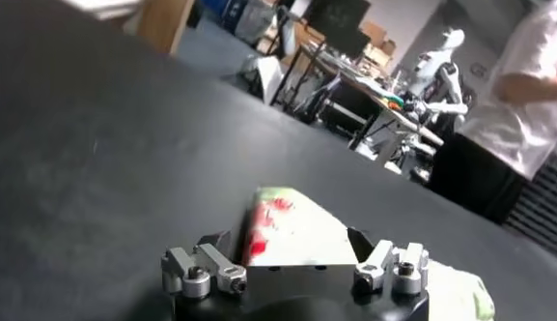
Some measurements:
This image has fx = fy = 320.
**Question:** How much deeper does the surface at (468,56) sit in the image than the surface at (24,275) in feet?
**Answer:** 22.0

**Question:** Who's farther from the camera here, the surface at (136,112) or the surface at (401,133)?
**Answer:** surface at (401,133)

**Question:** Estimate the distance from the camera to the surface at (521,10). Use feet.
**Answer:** 21.0

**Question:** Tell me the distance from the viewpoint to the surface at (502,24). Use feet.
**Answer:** 21.5

